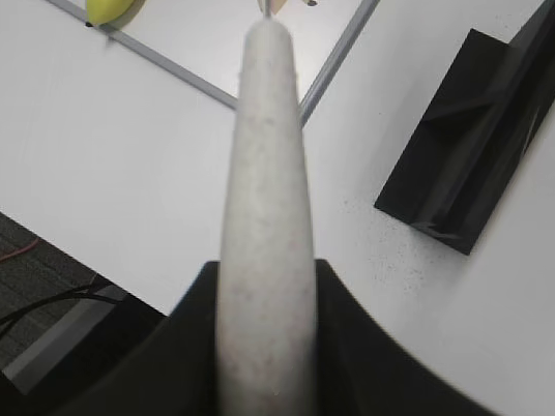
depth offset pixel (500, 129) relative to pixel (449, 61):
-12 cm.
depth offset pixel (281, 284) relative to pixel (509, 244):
-29 cm.
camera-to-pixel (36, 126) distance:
45 cm.
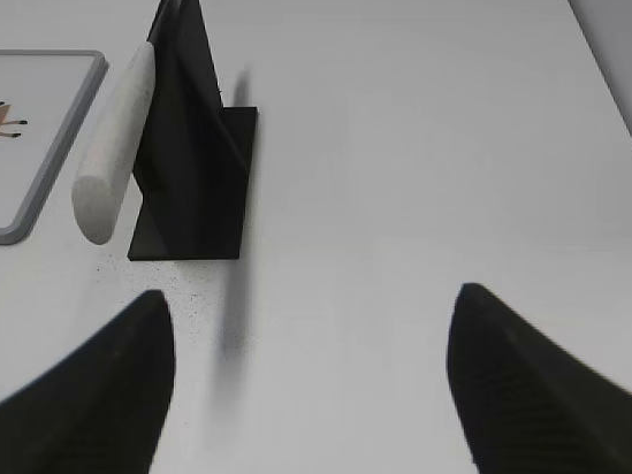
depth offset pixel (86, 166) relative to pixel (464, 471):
-6 cm.
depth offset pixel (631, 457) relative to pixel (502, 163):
-38 cm.
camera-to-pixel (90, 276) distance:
40 cm.
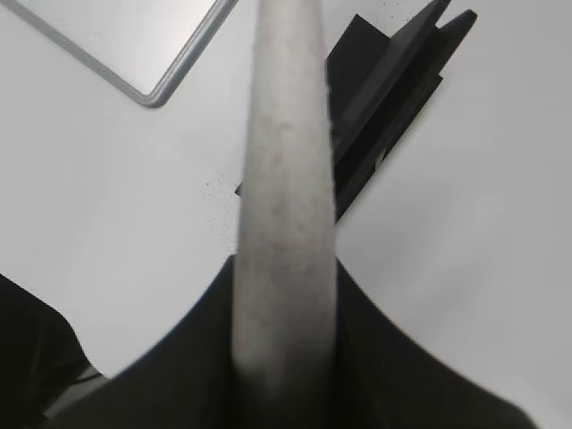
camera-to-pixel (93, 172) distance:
34 cm.
